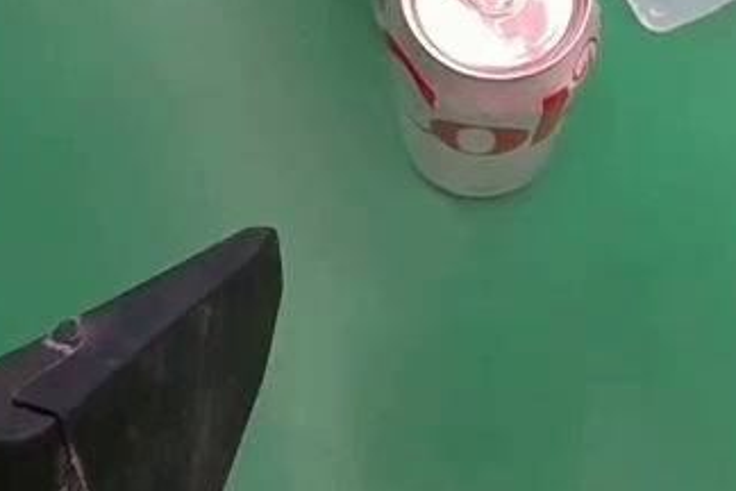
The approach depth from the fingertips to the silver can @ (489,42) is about 4.3 inches.
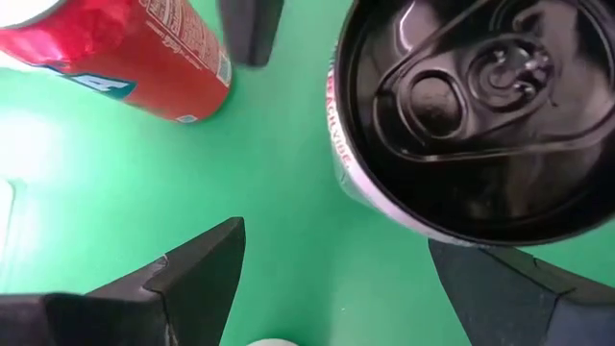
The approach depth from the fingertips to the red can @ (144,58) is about 1.6 inches.
